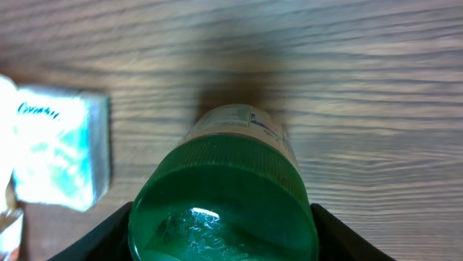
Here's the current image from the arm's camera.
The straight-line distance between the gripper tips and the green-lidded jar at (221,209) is 32 mm.
